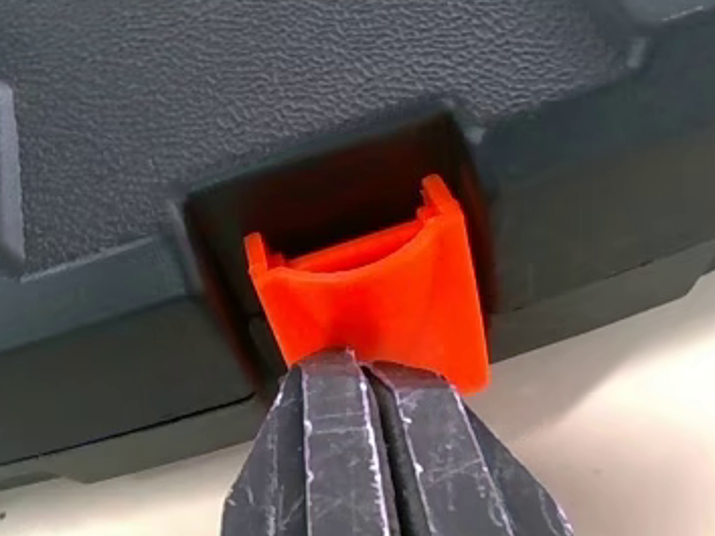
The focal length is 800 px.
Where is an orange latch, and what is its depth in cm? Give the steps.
Position in the image: (375, 280)
Endpoints: (276, 340), (477, 274)
Span in the image = √((477 − 276)² + (340 − 274)²) = 212 px
Physical span ≈ 2.7 cm
Depth = focal length × physical span / span in the image = 800 × 2.7 / 212 = 10.2 cm
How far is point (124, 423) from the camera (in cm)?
12.1
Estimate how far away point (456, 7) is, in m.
0.10
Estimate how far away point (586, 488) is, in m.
0.14
